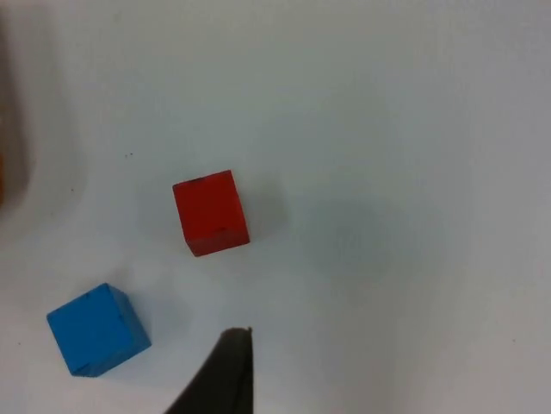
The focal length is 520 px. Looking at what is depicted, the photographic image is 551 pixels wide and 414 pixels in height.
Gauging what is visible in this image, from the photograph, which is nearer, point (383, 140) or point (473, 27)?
point (383, 140)

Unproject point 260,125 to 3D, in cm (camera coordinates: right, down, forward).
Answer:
(-1.3, -9.0, 48.8)

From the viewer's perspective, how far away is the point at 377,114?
1.603 ft

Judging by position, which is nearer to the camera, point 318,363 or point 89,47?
point 318,363

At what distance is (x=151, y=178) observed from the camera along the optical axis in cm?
47.3

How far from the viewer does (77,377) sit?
1.370 ft

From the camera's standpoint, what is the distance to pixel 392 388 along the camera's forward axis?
1.336 feet

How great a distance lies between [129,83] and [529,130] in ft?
1.228

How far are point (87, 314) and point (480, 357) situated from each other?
0.987ft

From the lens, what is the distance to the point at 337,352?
0.417m

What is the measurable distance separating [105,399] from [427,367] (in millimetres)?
251

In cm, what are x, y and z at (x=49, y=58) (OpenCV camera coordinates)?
(-22.1, -16.1, 52.0)

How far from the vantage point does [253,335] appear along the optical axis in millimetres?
425

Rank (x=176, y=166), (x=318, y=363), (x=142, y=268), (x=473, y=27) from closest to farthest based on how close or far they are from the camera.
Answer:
(x=318, y=363) → (x=142, y=268) → (x=176, y=166) → (x=473, y=27)

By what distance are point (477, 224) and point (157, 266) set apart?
0.898 feet

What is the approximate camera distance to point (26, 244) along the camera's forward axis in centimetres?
45.5

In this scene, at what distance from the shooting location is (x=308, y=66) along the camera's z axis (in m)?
0.508

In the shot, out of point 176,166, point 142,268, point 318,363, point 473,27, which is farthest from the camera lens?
point 473,27

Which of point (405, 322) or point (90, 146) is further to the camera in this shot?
point (90, 146)

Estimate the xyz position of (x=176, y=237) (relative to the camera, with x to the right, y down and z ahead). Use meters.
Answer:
(-0.085, 0.013, 0.453)

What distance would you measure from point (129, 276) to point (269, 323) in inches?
4.92

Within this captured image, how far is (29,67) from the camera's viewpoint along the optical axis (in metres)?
0.517

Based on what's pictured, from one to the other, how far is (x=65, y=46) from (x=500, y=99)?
0.421 m
